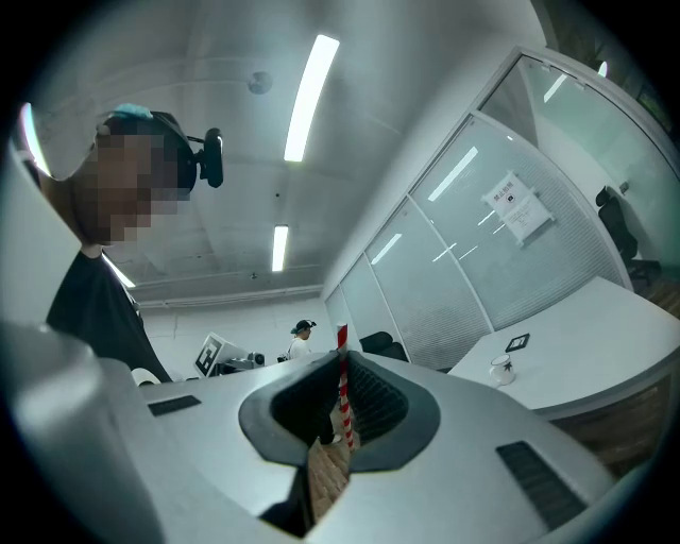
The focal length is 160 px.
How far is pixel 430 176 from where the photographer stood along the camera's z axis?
1.399 metres

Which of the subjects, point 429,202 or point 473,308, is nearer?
point 473,308

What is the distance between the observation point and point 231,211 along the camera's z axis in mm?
2479

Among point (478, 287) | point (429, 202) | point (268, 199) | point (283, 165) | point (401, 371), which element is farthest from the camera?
point (268, 199)

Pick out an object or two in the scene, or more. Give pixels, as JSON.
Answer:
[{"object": "straw", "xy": [343, 393]}]

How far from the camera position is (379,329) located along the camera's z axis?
230.0 centimetres

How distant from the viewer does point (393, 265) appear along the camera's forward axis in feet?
6.589

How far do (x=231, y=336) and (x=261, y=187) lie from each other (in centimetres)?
319.4

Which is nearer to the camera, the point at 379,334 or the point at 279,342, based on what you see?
the point at 379,334

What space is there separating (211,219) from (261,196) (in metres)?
1.099

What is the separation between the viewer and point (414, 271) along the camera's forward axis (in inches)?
67.69

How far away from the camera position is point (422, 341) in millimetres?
1662

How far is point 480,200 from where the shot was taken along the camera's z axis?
1.026 meters

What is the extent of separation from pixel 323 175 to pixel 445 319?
2.699 meters

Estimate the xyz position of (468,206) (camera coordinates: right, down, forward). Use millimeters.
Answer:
(1087, -571, 1136)

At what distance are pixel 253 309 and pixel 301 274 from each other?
1.485 metres

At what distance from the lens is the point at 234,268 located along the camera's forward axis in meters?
3.598

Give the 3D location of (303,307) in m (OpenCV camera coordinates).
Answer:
(-1.017, 0.907, 3.981)
